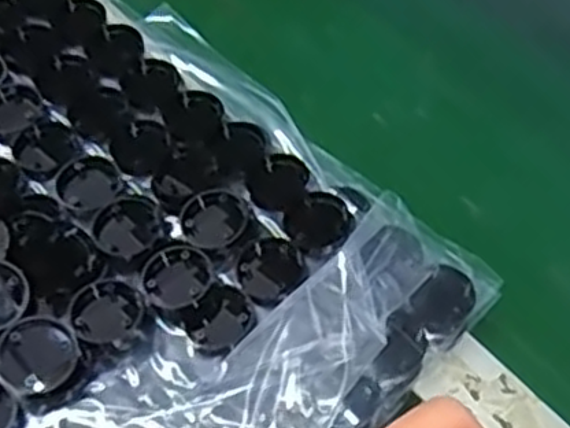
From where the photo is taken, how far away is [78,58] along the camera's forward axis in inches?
18.59

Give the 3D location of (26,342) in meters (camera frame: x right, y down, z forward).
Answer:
(-0.105, 0.052, 0.374)

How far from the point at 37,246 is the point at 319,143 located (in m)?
0.145

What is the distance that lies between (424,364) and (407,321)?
0.065 ft

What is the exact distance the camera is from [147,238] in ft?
1.321

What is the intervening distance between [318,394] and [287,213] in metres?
0.088

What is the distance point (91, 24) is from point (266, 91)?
103 mm

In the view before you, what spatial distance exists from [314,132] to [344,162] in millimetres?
25

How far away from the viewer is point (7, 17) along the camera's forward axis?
1.609 ft

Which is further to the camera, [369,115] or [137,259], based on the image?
[369,115]

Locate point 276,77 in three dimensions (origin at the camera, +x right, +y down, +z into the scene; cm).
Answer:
(-0.5, -7.4, 47.6)

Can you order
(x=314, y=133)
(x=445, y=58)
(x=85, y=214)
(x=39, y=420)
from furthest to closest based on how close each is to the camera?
(x=445, y=58), (x=314, y=133), (x=85, y=214), (x=39, y=420)

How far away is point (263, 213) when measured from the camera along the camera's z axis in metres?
0.410

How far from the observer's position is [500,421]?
0.375 meters

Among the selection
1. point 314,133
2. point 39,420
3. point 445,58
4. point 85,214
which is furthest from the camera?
point 445,58

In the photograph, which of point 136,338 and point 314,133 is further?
point 314,133

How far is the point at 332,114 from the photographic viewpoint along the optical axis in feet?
1.544

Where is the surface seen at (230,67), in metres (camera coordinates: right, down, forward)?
(-0.029, -0.079, 0.477)

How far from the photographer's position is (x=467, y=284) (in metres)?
0.392

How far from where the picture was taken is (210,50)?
489 mm

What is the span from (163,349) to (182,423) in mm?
39

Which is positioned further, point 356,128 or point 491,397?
point 356,128

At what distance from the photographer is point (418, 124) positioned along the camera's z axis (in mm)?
498
